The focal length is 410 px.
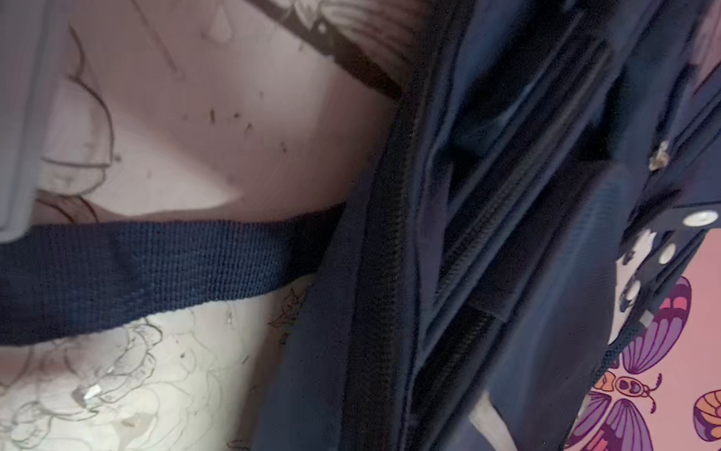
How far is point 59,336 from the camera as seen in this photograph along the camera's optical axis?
0.08 m

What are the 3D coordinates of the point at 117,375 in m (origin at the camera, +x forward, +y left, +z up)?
(0.097, 0.066, -0.038)

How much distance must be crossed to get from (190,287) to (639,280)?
0.28 metres

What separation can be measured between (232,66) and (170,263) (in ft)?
0.15

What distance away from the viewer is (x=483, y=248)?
0.12 m

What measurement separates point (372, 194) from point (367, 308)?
0.03 metres

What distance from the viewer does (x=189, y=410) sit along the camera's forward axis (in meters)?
0.12

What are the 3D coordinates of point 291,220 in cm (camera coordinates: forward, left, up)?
(12.6, 2.2, 0.1)

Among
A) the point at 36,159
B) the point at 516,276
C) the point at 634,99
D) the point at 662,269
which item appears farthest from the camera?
the point at 662,269

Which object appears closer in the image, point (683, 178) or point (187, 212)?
point (187, 212)

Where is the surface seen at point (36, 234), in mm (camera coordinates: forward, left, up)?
(72, 65, -1)

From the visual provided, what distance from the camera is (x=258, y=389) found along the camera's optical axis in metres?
0.14

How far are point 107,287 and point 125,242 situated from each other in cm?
1.1

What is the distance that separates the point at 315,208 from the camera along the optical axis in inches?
5.23

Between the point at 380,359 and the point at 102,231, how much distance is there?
0.228 feet

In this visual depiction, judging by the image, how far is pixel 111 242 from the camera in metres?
0.09

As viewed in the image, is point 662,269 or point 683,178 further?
point 662,269

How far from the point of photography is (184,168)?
0.09 meters

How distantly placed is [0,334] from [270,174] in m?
0.07

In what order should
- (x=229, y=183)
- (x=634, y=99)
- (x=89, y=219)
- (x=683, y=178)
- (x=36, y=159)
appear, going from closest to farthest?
(x=36, y=159)
(x=89, y=219)
(x=229, y=183)
(x=634, y=99)
(x=683, y=178)

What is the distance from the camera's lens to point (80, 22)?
70mm

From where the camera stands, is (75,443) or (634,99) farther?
(634,99)

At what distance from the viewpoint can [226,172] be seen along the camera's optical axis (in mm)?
104
